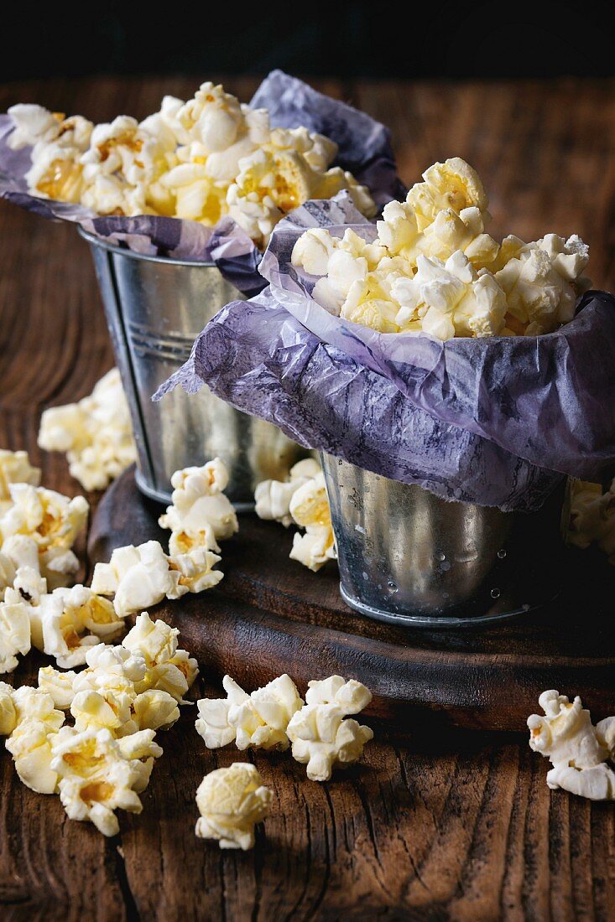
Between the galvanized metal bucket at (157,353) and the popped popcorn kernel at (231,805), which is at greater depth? The galvanized metal bucket
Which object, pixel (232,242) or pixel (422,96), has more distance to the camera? Pixel (422,96)
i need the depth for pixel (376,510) Approximately 54.5 cm
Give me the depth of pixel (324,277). Approximately 54.7 cm
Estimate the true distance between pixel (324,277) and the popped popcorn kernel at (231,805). Approximately 15.7 cm
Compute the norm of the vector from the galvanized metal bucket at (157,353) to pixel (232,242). Approximately 5.7 cm
